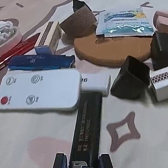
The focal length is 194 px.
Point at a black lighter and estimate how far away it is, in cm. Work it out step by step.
Pixel: (86, 133)
Opposite edges: (73, 138), (99, 140)
Apparent size = √((99 − 73)² + (140 − 138)²) = 26 px
Actual size ≈ 1.9 cm
Distance from the camera = focal length × actual size / apparent size = 194 × 1.9 / 26 = 14.2 cm
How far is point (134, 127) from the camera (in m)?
0.14
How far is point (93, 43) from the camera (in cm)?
20.6
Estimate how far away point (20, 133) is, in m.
0.15
